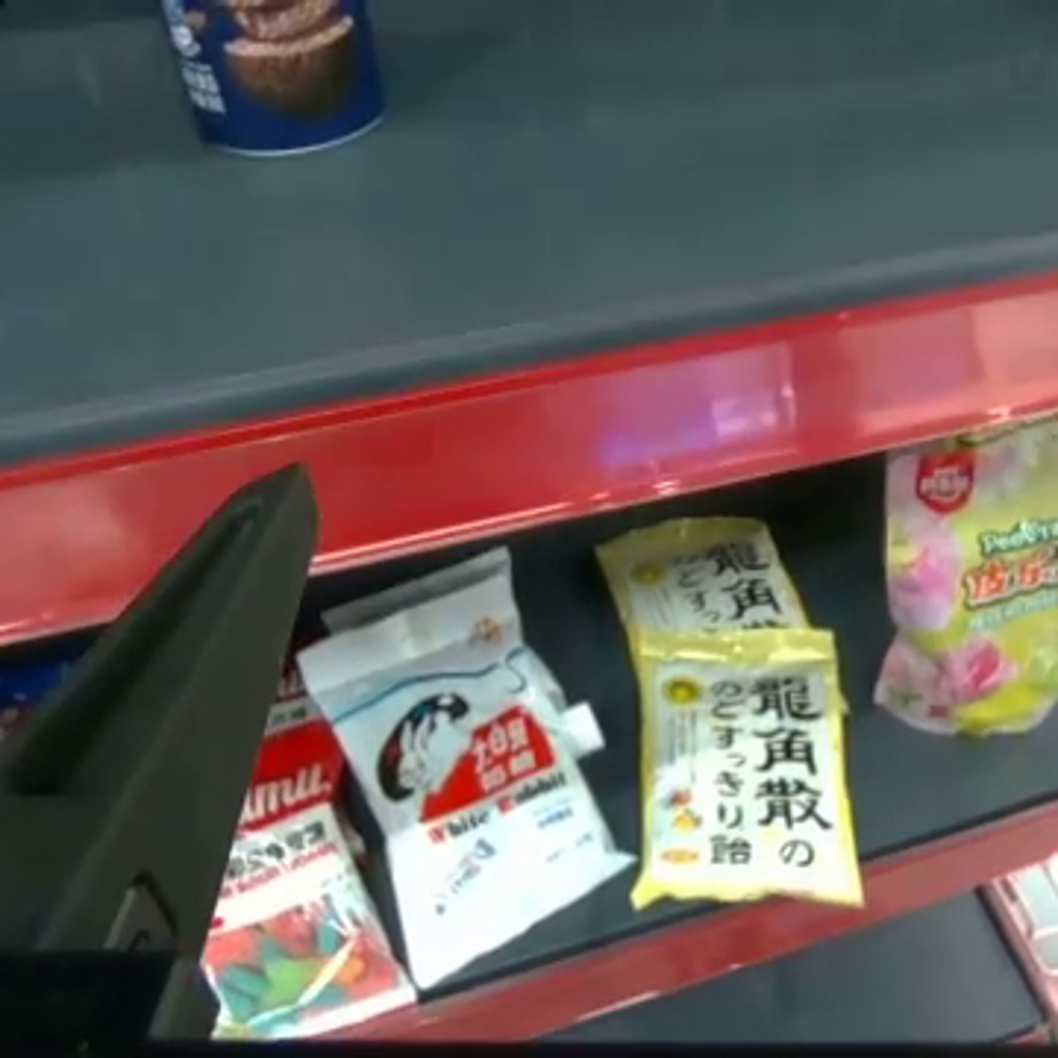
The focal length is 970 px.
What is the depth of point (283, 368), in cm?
23.7
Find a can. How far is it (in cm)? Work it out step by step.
Position in the image: (280, 69)
Endpoints: (183, 77), (377, 77)
Span in pixels = 377 - 183 = 194 px
Actual span ≈ 6.2 cm
Distance = focal length * actual span / span in pixels = 970 * 6.2 / 194 = 31.0 cm
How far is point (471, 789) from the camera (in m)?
0.571
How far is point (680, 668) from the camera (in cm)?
64.6
